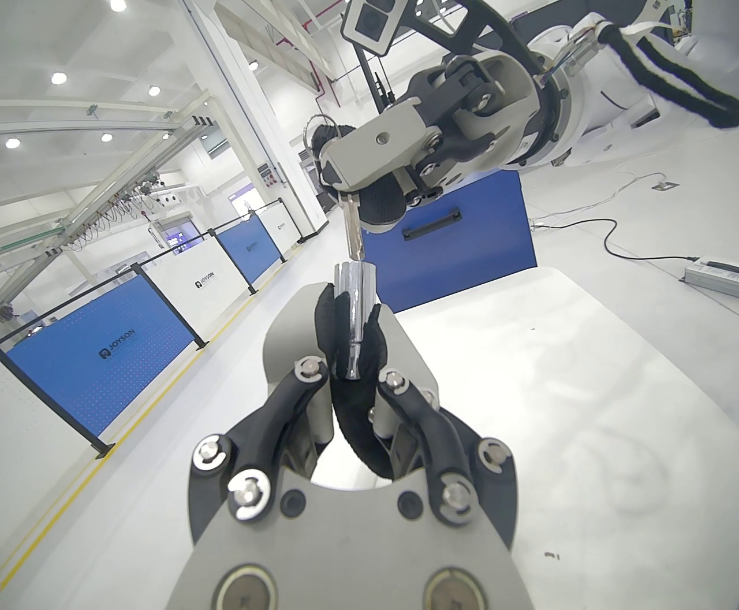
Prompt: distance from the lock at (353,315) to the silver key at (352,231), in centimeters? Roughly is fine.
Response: 4 cm

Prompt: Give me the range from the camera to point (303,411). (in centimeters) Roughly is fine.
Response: 8 cm

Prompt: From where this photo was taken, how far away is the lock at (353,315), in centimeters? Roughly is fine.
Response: 12 cm

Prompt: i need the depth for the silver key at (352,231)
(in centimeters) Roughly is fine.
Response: 13 cm

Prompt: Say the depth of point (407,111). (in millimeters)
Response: 118 mm

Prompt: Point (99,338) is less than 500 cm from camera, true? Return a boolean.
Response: true

